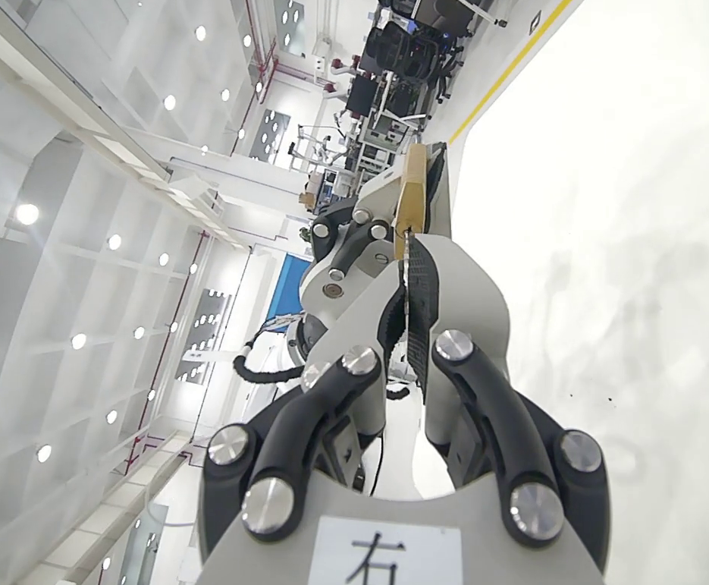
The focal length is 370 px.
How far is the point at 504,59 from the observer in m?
2.362

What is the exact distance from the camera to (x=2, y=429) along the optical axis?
3.370 m

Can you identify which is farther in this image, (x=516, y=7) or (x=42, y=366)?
(x=42, y=366)

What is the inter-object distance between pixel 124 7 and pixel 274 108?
9.476 feet

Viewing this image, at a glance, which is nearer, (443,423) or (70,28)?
(443,423)

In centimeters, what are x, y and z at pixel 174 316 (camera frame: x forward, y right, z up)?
(595.1, -281.9, -34.6)

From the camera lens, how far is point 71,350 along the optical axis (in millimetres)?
4042

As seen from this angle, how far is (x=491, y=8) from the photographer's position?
2.896m

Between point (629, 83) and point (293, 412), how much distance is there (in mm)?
350

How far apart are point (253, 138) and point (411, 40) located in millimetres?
3149

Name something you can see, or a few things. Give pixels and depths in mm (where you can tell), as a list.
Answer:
- silver key [406,262]
- padlock [410,192]: 140 mm

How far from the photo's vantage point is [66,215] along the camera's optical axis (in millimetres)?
3520

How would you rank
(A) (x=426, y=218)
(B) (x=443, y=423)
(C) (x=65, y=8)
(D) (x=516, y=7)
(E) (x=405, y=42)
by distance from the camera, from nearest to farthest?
(B) (x=443, y=423) → (A) (x=426, y=218) → (D) (x=516, y=7) → (C) (x=65, y=8) → (E) (x=405, y=42)

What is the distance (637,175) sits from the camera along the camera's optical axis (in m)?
0.235

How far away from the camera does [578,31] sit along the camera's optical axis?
0.331 metres

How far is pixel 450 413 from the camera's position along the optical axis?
86 mm

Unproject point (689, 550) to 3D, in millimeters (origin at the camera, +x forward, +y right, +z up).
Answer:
(164, 166, -130)

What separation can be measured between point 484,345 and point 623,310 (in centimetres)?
20.7
